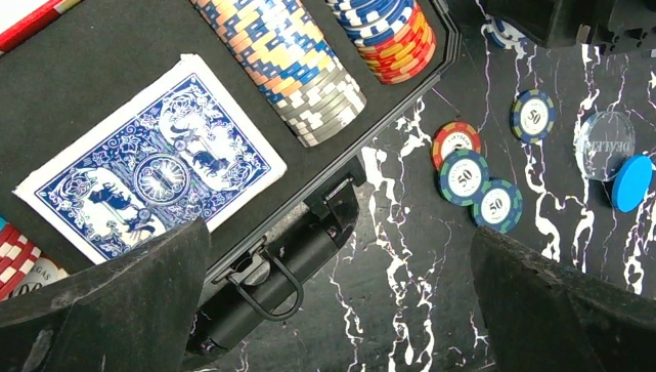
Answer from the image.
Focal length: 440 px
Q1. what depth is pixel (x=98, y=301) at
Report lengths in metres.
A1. Estimated at 0.086 m.

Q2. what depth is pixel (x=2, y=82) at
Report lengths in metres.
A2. Estimated at 0.172 m.

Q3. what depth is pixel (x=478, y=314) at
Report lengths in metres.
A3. Estimated at 0.343 m.

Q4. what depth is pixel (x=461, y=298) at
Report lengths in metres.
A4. Estimated at 0.334 m.

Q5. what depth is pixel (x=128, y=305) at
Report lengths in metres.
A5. Estimated at 0.097 m.

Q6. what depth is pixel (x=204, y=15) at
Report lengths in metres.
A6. Estimated at 0.190 m.

